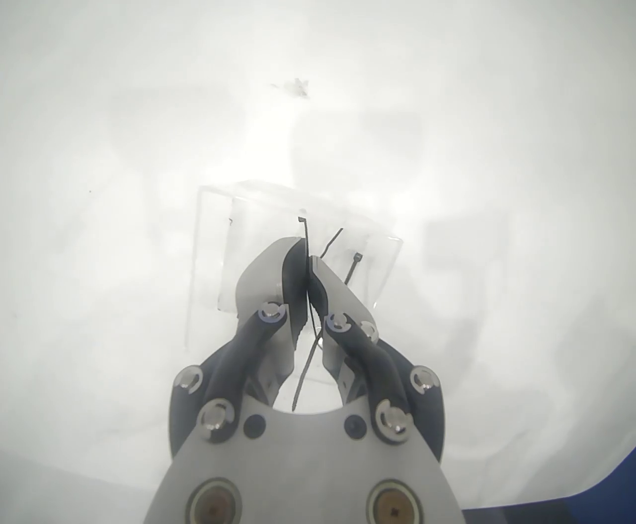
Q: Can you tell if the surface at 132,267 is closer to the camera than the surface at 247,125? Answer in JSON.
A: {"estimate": false}
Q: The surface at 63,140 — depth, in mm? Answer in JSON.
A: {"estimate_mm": 135}
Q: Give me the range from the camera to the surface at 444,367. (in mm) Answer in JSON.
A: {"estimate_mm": 189}
